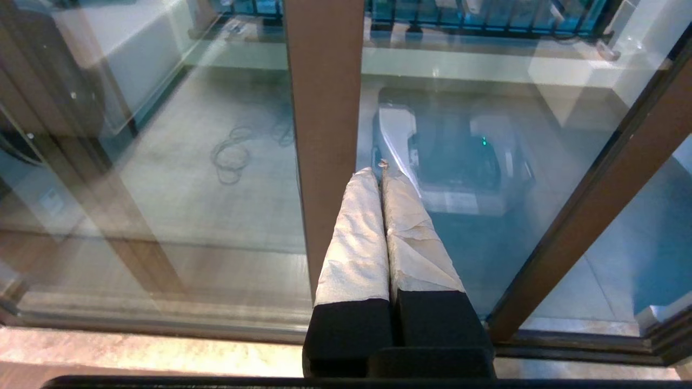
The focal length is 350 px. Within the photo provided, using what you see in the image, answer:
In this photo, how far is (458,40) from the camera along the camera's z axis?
0.451 m

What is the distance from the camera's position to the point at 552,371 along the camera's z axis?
39.12 inches

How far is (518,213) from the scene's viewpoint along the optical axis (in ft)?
2.327

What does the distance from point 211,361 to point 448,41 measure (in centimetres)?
105.1

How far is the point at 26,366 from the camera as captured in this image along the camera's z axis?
3.326ft

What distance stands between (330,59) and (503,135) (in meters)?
0.327

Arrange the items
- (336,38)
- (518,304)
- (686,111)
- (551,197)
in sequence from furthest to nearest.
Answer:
1. (518,304)
2. (551,197)
3. (686,111)
4. (336,38)

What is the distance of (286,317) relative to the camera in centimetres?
101.7

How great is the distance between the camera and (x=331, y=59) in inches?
15.71

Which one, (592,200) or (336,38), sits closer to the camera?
(336,38)

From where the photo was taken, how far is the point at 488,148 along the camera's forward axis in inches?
23.14

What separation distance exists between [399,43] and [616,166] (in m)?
0.431

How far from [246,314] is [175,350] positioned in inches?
9.99

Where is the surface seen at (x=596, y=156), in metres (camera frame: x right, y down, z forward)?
(0.424, -0.076, 0.589)

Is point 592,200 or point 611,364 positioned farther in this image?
point 611,364

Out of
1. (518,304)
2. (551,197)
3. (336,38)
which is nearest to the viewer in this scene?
(336,38)

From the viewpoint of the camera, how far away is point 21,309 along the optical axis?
3.485 ft

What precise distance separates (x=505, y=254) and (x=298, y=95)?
62.9 cm

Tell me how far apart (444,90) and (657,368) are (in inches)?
44.78

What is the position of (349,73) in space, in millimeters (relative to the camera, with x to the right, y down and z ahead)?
(4, -150, 412)

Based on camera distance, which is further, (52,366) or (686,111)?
(52,366)

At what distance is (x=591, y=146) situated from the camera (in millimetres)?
576

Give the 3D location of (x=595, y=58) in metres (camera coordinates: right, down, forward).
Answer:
(0.337, -0.193, 0.468)
